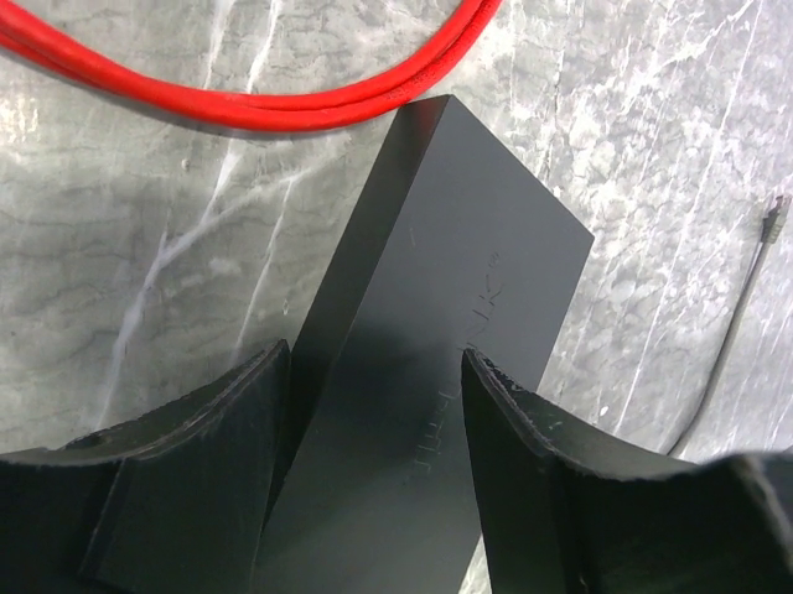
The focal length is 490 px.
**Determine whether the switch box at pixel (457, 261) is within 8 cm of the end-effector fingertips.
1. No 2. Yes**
2. Yes

